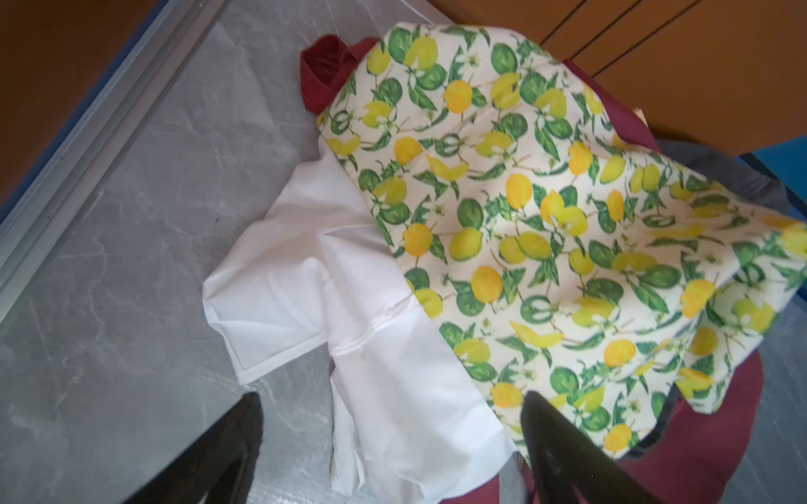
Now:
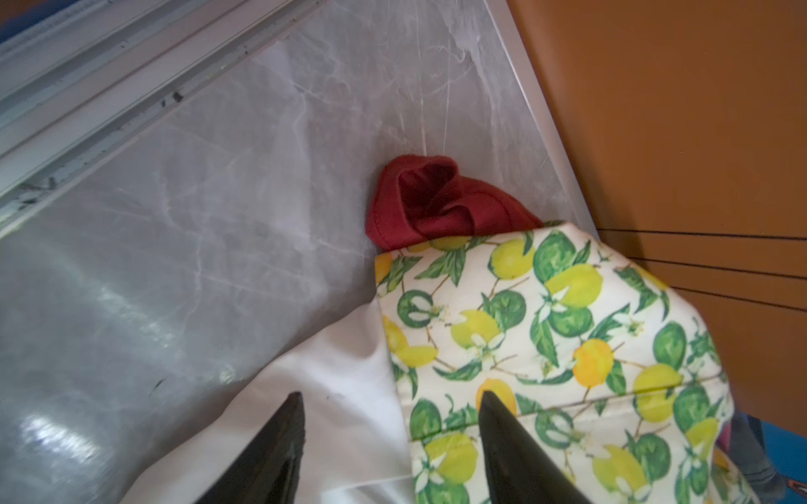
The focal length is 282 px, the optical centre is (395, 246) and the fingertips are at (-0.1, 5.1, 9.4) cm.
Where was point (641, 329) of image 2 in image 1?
[478, 59]
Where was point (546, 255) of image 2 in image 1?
[394, 44]
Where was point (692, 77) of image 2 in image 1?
out of view
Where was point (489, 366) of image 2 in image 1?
[395, 132]
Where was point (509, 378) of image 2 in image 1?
[410, 133]
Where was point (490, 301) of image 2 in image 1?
[378, 92]
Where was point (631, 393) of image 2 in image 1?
[490, 101]
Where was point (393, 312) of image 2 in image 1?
[330, 133]
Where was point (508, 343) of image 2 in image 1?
[401, 112]
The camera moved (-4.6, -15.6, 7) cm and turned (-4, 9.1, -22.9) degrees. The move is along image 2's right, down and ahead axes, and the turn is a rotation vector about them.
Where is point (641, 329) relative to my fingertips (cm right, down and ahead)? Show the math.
Same point in image 1: (478, 59)
Lens distortion: small, but non-square pixels can throw off triangulation
Depth by eye ≈ 14.3 cm
Right of the camera ≈ 12.5 cm
Down from the camera ≈ 3.9 cm
Offset = (right, down, depth) - fingertips = (12.5, 3.9, 14.3) - (-0.1, 5.1, 9.4) = (12.6, -1.2, 4.9) cm
Would closing now pinch that exact spot? no
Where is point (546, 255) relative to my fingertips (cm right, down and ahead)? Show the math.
Same point in image 1: (394, 44)
Lens distortion: small, but non-square pixels can throw off triangulation
Depth by eye ≈ 13.5 cm
Right of the camera = (x - centre x) · depth / focal length = (546 - 395) · 13.5 / 282 = 7.2 cm
Down from the camera = (y - centre y) · depth / focal length = (255 - 246) · 13.5 / 282 = 0.4 cm
Offset = (right, down, depth) - fingertips = (7.2, 0.4, 13.5) - (-0.1, 5.1, 9.4) = (7.3, -4.7, 4.1) cm
Would closing now pinch that exact spot? no
